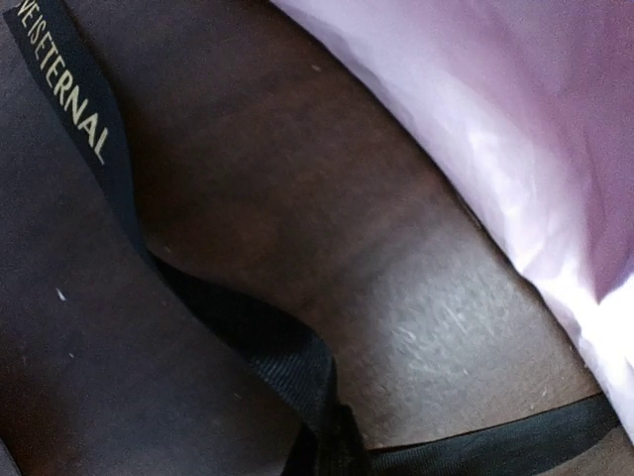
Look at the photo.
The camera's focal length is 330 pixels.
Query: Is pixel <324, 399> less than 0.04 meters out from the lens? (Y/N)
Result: N
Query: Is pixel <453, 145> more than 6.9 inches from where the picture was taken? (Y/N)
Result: N
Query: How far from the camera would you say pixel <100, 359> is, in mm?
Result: around 90 millimeters
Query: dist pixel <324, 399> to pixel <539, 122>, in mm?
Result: around 97 millimeters
